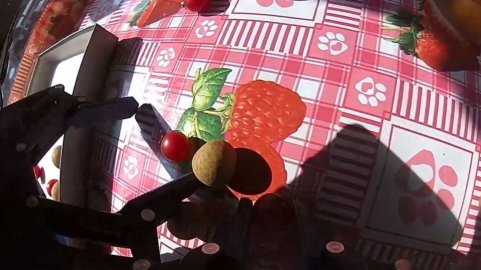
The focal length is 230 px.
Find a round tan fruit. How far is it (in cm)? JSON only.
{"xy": [213, 162], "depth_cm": 11.7}
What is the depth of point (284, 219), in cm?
12.8
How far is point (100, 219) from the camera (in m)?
0.080
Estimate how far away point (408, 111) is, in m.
0.118
